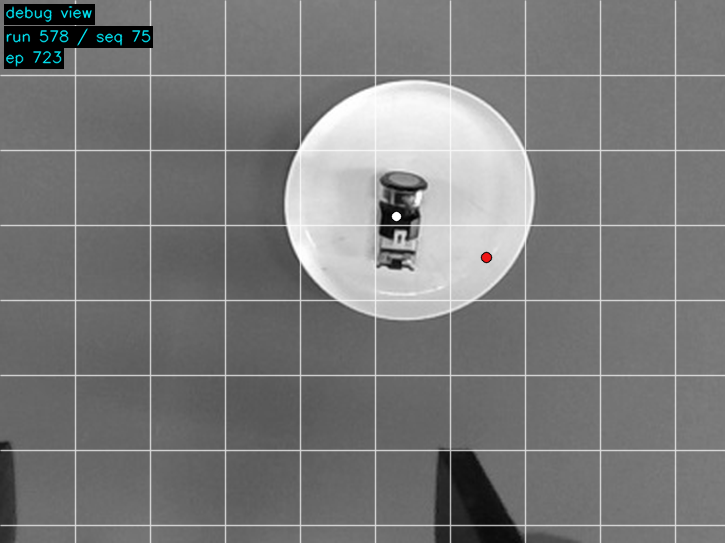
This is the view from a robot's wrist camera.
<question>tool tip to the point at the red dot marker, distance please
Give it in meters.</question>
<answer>0.426 metres</answer>
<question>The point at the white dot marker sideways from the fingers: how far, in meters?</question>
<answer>right by 0.098 metres</answer>
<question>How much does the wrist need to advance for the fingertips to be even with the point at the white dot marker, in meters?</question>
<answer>0.358 metres</answer>
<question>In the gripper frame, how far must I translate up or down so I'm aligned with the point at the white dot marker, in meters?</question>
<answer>up by 0.009 metres</answer>
